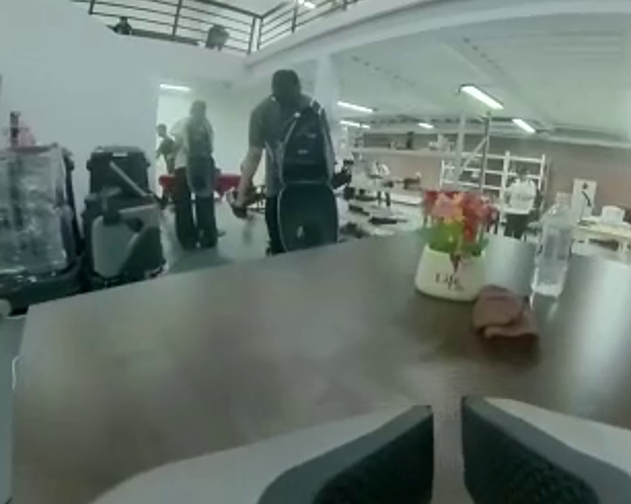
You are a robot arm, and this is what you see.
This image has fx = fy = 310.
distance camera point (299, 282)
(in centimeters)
56.2 centimeters.
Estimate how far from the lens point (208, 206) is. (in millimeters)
3513 millimeters.
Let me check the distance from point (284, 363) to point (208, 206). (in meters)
3.412 meters.
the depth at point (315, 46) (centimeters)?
369.3 centimeters.
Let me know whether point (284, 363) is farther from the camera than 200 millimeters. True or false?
True.
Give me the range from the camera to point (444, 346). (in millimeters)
348 millimeters.
